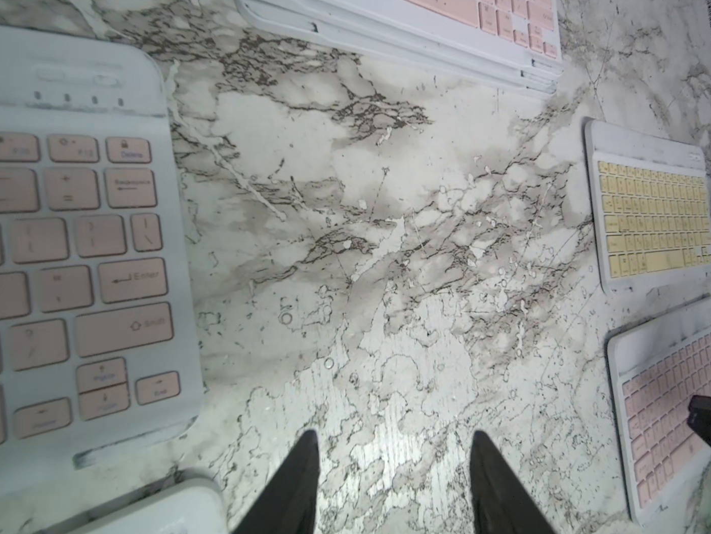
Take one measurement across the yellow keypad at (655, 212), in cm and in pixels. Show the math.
Physical span ≈ 9.8 cm
Edge pixels: (652, 169), (661, 270)
Span in the image = √((661 - 652)² + (270 - 169)²) = 101 px
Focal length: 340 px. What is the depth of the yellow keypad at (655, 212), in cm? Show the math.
Depth = focal length · physical span / span in the image = 340 · 9.8 / 101 = 33.0 cm
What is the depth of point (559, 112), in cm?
28.6
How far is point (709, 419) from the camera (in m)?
0.244
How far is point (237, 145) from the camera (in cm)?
15.7
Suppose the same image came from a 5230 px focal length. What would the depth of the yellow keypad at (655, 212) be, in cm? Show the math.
Depth = focal length · physical span / span in the image = 5230 · 9.8 / 101 = 507.5 cm
